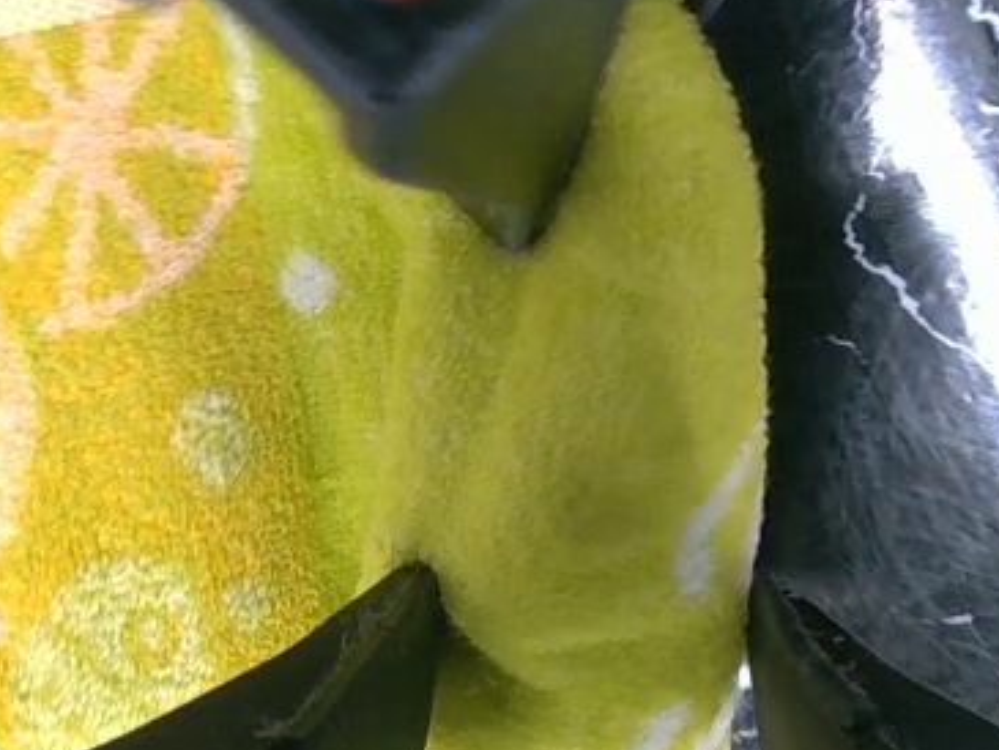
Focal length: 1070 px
What forward advance puts the fingertips level with the fuzzy yellow towel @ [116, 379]?
(A) 8.9 inches
(B) 4.1 inches
(C) 1.9 inches
(D) 0.9 inches
D
left or right of the gripper, the fuzzy yellow towel?
(A) left
(B) right
A
